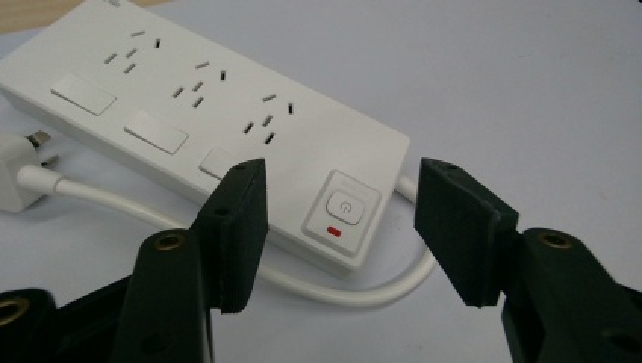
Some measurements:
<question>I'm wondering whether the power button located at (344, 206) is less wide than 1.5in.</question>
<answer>yep</answer>
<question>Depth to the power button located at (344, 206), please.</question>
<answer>about 161mm</answer>
